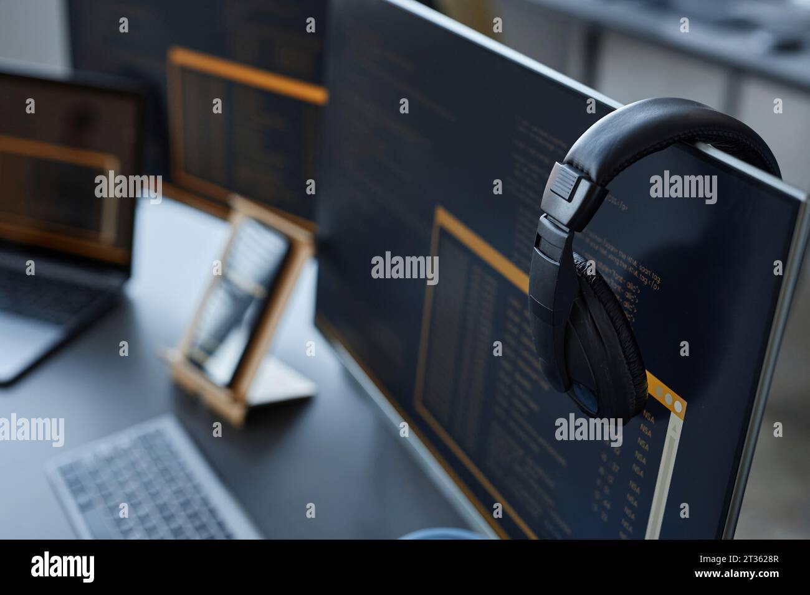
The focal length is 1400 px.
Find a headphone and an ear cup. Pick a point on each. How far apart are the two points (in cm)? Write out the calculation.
Headphone: pixel (563, 274), depth ≈ 77.9 cm
Ear cup: pixel (612, 348), depth ≈ 79.2 cm
Gap in the image plane ≈ 5.1 cm
Depth gap = 79.2 − 77.9 = 1.3 cm
Straight-line distance = √(gap in the image plane² + depth gap²) = √(5.1² + 1.3²) = 5.3 cm
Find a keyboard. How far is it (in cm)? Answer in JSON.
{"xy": [146, 488], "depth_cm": 107.7}
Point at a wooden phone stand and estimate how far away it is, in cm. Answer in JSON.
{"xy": [255, 357], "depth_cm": 116.6}
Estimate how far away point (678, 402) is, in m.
0.794
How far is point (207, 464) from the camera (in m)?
1.106
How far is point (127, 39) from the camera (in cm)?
139.1
